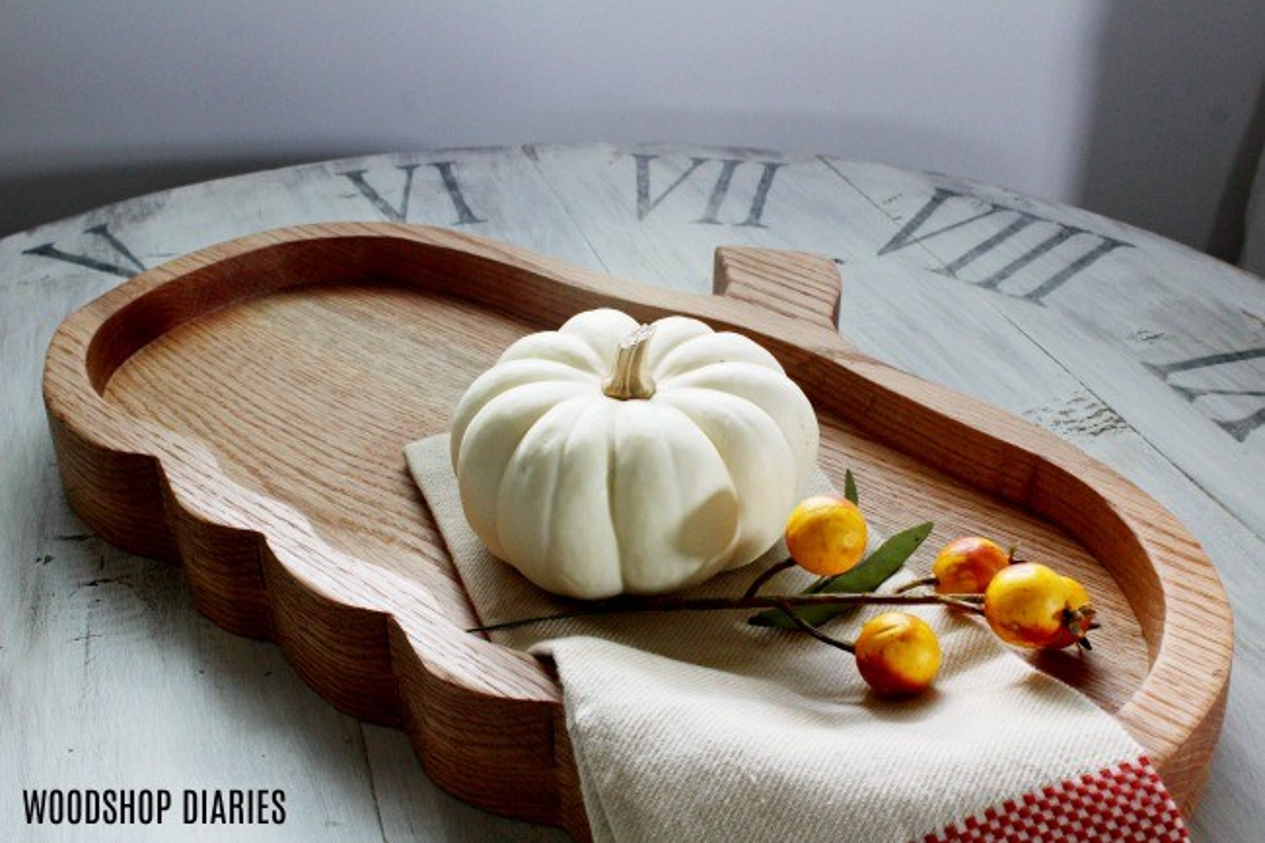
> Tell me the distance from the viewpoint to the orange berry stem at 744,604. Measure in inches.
It's about 25.7 inches away.
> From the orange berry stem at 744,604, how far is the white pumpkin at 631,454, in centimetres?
Roughly 5.9 centimetres.
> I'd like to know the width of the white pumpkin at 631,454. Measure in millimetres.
Approximately 115 millimetres.
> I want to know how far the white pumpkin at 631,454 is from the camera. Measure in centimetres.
64.5 centimetres from the camera.
